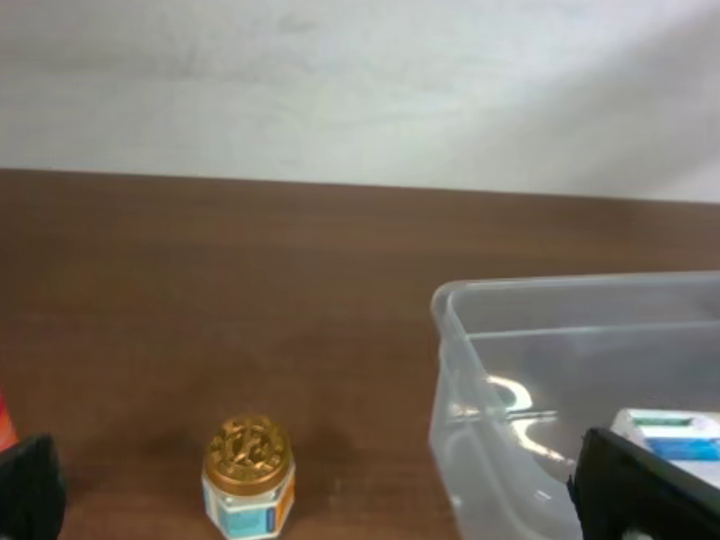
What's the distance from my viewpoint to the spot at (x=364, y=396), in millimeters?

349

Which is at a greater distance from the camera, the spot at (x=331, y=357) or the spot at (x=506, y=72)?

spot at (x=506, y=72)

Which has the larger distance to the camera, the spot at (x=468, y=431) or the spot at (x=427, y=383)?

spot at (x=427, y=383)

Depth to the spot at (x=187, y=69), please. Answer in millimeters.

572

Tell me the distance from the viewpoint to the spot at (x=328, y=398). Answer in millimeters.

344

